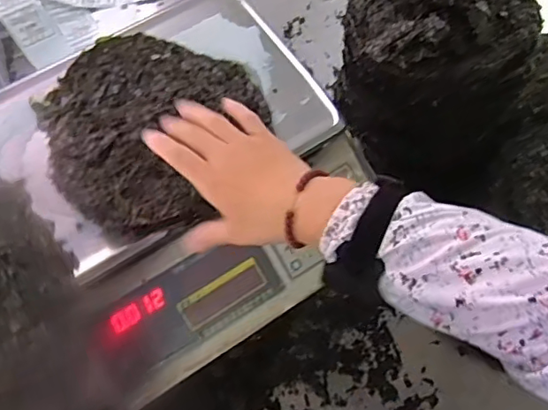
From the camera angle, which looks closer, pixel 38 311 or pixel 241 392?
pixel 38 311

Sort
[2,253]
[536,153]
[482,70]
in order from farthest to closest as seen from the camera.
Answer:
[536,153], [482,70], [2,253]

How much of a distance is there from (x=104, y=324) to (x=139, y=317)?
0.030 meters

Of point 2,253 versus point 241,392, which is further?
point 241,392

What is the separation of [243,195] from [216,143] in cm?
5.4

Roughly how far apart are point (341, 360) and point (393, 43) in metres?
0.413

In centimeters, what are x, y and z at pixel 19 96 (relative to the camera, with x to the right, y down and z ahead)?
(-24.8, -10.6, 56.9)

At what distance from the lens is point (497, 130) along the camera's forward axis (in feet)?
2.031

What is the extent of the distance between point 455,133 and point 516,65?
4.09 inches

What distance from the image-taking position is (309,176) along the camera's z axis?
0.415m

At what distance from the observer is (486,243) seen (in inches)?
12.98

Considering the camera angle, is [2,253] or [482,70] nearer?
[2,253]

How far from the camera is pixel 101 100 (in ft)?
1.794

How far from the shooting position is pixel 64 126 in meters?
0.532

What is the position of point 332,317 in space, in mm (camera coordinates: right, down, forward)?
(80, 151, 740)

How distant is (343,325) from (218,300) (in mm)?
247

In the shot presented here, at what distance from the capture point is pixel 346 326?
738 mm

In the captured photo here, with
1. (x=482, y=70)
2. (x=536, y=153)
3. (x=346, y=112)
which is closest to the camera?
(x=482, y=70)

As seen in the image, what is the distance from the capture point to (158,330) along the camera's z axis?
53.7 centimetres

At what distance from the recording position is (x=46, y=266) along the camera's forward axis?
12.10 inches

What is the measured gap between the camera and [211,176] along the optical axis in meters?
0.439

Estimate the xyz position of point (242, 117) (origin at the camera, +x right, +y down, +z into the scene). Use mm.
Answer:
(-25, -73, 477)

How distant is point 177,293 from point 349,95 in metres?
0.319
